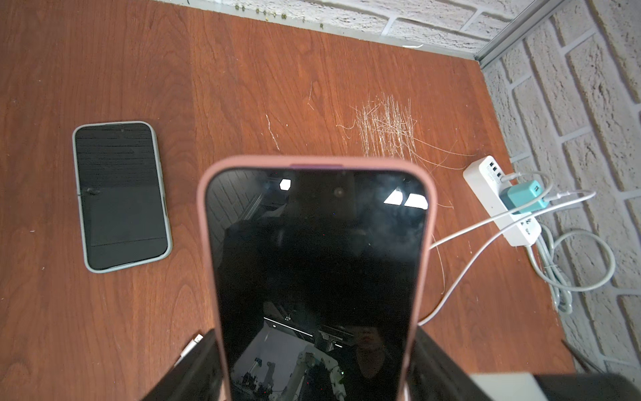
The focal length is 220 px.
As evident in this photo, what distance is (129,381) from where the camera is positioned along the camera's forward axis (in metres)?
0.214

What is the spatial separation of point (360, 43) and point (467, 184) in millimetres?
309

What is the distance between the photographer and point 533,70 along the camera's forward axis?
0.473 m

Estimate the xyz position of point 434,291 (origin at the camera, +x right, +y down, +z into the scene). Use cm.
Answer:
(17.9, 12.3, 34.0)

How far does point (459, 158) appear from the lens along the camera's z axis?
41.9 cm

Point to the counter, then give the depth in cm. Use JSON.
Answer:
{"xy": [243, 86], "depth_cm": 31.6}

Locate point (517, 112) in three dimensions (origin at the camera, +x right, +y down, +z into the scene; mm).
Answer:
(453, -195, 504)

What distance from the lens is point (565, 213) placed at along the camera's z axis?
0.441 meters

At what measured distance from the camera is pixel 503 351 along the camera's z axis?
356 mm

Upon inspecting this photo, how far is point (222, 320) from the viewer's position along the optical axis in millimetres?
79

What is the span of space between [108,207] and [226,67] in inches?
8.70

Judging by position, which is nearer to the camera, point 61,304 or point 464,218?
point 61,304

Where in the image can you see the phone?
[315, 264]

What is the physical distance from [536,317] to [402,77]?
0.467 meters

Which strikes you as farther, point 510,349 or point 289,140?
point 510,349

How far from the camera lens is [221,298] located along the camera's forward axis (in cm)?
7.8

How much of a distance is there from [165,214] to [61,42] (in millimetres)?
228

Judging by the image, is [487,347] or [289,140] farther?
[487,347]

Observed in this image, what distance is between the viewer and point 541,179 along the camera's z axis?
1.577 ft
